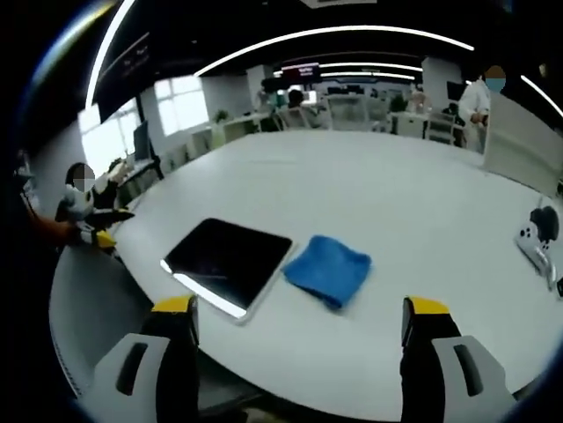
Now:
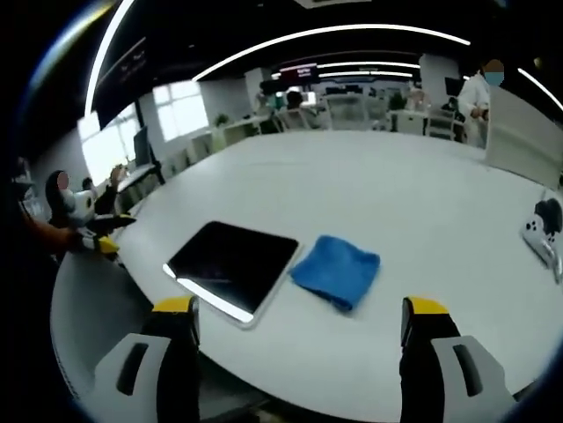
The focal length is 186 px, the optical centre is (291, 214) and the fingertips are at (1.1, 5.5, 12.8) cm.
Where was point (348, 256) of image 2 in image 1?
[341, 256]
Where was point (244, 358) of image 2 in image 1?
[237, 352]
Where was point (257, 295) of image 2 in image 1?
[250, 292]
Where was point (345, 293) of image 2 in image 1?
[336, 292]
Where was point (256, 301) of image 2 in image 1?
[249, 297]
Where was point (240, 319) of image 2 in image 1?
[233, 314]
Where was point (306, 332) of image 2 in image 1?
[298, 329]
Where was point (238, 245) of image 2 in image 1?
[234, 242]
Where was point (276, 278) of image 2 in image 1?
[270, 276]
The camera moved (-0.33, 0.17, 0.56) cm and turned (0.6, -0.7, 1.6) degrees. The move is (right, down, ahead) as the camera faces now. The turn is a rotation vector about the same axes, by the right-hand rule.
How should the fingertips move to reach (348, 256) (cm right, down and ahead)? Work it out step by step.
Same point in image 1: (341, 256)
Lens distortion: small
With the camera's turn undone = (341, 256) rotated by (-0.6, 0.7, -1.6) degrees = (345, 257)
Parallax in x = 345 − 348 = -3 px, too small to triangulate
Estimated depth ≈ 24.5 cm
Right of the camera ≈ 8.0 cm
Down from the camera ≈ 5.8 cm
Offset = (right, down, depth) − fingertips = (8.0, 5.8, 24.5) − (1.1, 5.5, 12.8) = (6.9, 0.3, 11.7) cm
If I closed now, would that point be between the fingertips? no
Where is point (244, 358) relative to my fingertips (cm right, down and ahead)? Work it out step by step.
Same point in image 1: (237, 352)
Lens distortion: too large to triangulate
Estimated depth ≈ 15.9 cm
Right of the camera ≈ -5.3 cm
Down from the camera ≈ 16.2 cm
Offset = (right, down, depth) − fingertips = (-5.3, 16.2, 15.9) − (1.1, 5.5, 12.8) = (-6.4, 10.7, 3.1) cm
If I closed now, would that point be between the fingertips? no
